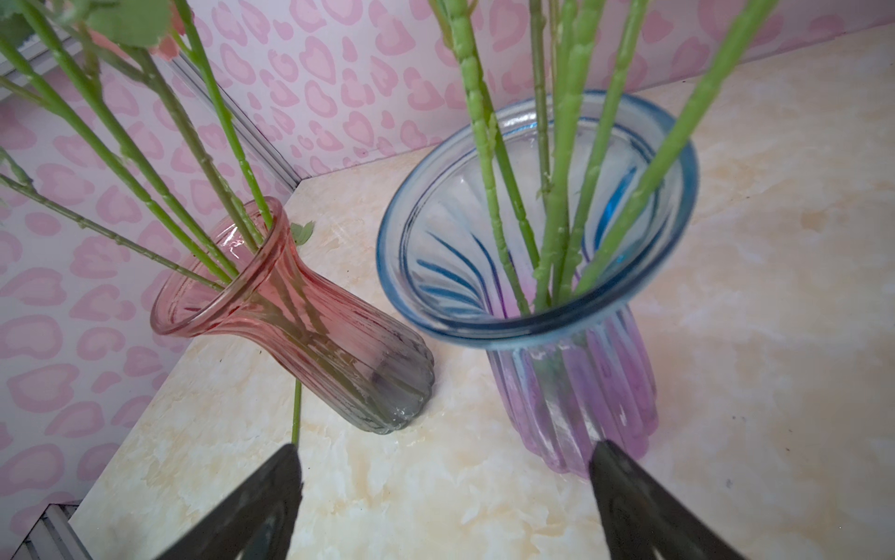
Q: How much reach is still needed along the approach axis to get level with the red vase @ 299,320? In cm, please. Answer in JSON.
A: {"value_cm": 11.8}
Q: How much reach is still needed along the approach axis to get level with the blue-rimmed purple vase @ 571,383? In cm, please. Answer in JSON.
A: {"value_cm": 4.4}
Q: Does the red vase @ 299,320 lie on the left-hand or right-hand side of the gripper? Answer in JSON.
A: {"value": "left"}
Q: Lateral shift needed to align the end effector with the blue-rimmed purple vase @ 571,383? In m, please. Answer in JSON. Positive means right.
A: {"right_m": 0.058}
